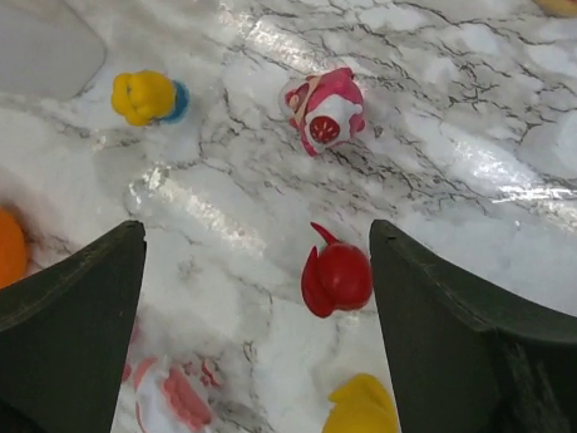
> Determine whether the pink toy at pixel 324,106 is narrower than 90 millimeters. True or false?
true
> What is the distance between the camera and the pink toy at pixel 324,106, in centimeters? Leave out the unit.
22.4
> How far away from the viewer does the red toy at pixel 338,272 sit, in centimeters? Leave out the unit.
23.7
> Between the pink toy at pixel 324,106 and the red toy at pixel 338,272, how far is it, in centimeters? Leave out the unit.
8.0
